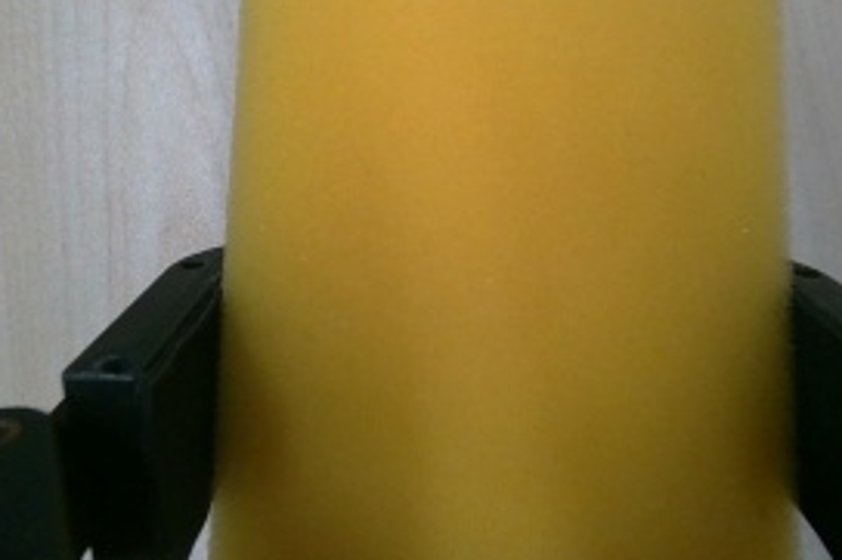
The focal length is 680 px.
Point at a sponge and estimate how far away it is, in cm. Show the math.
Position in the image: (509, 174)
Edge pixels: (230, 236), (781, 236)
Apparent span = 781 - 230 = 551 px
Actual span: about 5.9 cm
Distance = focal length * actual span / apparent span = 680 * 5.9 / 551 = 7.3 cm
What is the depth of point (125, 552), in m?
0.063
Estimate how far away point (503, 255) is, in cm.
6.8
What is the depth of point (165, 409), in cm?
6.2
